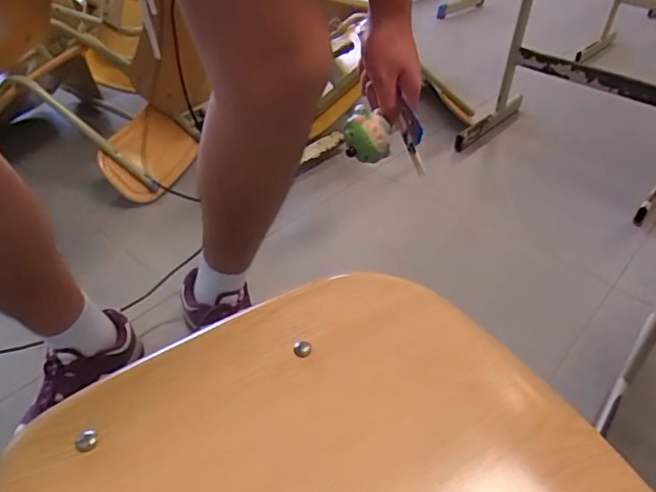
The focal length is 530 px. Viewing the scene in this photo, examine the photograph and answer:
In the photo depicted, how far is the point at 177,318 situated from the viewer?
104.2 cm

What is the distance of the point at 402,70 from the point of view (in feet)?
1.931

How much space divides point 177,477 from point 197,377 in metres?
0.073

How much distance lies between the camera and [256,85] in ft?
1.712

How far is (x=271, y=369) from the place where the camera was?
0.380 meters

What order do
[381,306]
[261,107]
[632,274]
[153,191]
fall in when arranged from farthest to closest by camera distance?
[153,191] → [632,274] → [261,107] → [381,306]

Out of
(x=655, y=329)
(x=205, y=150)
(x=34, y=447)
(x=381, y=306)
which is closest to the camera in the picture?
(x=34, y=447)

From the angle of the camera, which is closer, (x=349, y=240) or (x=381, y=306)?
(x=381, y=306)

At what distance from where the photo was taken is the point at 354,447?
33.2 cm

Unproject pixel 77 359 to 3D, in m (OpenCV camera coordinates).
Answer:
(-0.353, 0.160, 0.752)

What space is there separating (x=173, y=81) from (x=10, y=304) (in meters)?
0.889

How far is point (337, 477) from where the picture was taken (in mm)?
319

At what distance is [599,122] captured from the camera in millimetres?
1483

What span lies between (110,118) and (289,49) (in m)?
1.321

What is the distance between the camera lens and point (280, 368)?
38.0 cm

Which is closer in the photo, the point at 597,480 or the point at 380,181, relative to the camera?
the point at 597,480

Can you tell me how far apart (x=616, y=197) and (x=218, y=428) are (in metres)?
1.351

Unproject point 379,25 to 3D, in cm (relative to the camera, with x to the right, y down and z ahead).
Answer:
(5.7, -24.4, 59.0)

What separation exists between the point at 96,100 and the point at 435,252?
3.679 ft

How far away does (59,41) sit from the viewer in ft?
4.784

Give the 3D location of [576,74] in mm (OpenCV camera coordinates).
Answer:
(690, -478, 1483)

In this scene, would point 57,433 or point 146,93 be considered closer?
point 57,433

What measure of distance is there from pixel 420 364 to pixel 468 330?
0.186 ft
